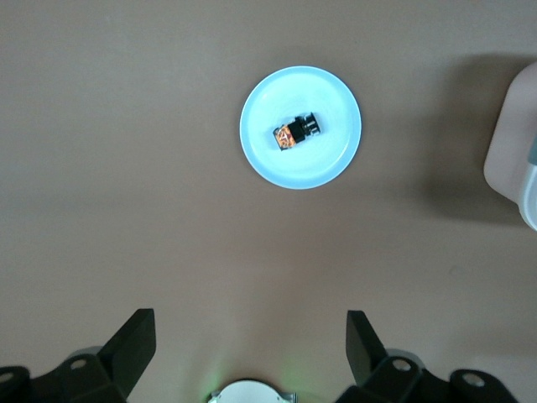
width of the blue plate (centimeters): 18
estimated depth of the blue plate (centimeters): 49
